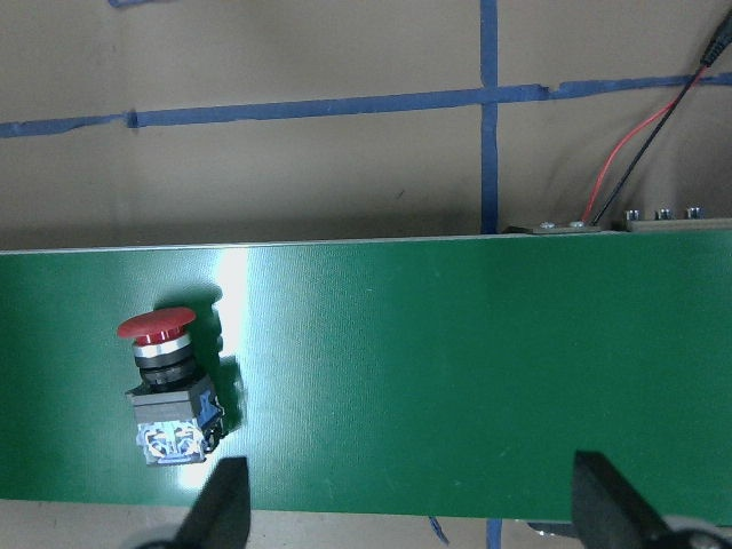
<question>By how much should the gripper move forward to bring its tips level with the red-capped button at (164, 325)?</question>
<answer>11.7 cm</answer>
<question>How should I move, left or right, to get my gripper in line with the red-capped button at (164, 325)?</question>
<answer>left</answer>
